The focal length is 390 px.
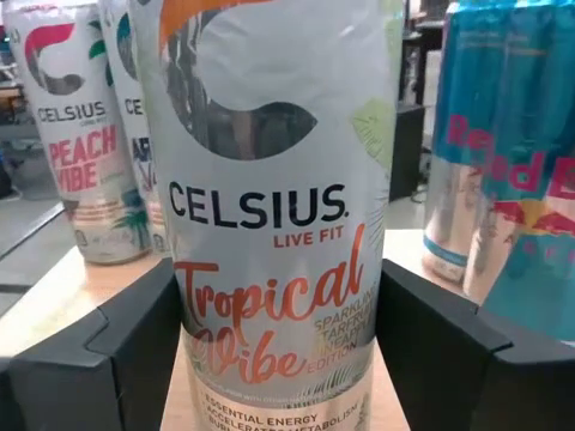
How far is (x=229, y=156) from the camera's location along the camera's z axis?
6.7cm

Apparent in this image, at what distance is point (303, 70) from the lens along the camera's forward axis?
6.2cm

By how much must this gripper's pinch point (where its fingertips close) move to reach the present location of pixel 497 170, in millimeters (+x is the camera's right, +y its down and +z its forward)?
(73, -33, 33)

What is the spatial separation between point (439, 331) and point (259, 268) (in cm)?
3.4

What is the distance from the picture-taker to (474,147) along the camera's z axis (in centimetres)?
17.6

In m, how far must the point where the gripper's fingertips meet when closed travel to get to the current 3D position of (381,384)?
0.08

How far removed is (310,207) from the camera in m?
0.07

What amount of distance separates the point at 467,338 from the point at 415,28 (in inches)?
126.82

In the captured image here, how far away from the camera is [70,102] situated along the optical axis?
190mm

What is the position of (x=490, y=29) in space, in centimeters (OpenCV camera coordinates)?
(7.8, -7.2, 15.7)

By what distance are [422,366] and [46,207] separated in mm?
3179

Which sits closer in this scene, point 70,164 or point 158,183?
point 158,183

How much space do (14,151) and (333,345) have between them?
12.615 feet

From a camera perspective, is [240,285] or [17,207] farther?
[17,207]

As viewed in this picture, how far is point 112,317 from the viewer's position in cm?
6.8

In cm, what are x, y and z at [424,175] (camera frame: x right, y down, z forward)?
(91.6, -27.3, 273.7)

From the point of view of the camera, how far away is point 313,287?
0.08 meters

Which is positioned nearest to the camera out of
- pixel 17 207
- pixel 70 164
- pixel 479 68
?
pixel 479 68

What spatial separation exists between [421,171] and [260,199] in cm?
282.3

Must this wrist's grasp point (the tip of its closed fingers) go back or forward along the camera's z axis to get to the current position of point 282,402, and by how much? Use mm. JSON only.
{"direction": "back", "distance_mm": 23}

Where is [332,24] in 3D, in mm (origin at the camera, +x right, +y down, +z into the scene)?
(7, -30, 61)

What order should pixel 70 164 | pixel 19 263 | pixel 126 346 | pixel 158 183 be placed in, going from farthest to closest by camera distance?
pixel 19 263
pixel 70 164
pixel 158 183
pixel 126 346

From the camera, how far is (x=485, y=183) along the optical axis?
151 millimetres

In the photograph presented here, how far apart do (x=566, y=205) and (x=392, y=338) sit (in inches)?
3.22

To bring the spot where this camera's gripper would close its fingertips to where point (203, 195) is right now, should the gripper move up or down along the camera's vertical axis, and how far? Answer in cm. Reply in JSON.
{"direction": "up", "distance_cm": 2.1}

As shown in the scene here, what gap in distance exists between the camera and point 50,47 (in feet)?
0.58
